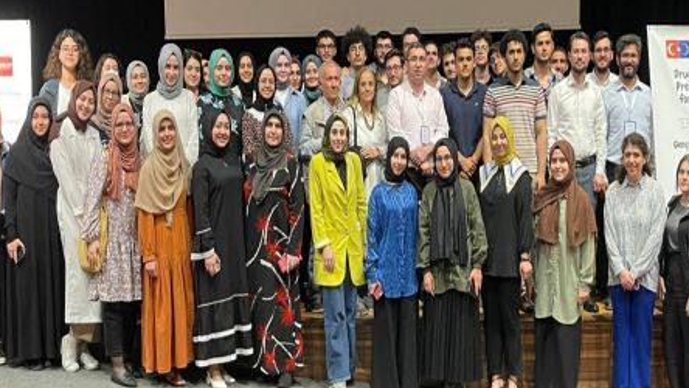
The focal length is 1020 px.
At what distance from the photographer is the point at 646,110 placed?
212 inches

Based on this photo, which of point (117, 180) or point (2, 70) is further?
point (2, 70)

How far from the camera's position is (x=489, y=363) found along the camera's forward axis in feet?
16.5

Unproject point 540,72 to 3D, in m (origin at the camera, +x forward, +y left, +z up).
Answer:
(5.33, -1.03, 0.64)

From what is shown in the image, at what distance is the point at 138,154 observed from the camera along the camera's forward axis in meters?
4.75

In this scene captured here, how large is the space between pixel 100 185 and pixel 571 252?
2.24 metres

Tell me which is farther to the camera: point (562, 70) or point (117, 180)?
point (562, 70)

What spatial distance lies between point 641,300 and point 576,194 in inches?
23.9

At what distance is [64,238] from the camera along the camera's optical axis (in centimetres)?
477

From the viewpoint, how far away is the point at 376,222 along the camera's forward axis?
15.9 ft

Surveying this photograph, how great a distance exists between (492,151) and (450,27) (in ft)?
9.22

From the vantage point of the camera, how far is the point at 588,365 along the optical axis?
5.18m

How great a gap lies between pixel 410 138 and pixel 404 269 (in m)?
0.67

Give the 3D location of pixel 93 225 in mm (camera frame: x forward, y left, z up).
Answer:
(4694, 1160, -147)

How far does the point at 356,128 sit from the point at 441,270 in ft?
2.70

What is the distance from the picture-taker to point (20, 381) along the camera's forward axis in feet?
15.7

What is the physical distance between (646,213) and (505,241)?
678 millimetres

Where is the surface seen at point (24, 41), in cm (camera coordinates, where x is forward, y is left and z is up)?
(559, 176, 84)

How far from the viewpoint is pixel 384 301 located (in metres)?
4.87

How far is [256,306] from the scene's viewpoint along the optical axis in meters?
4.87
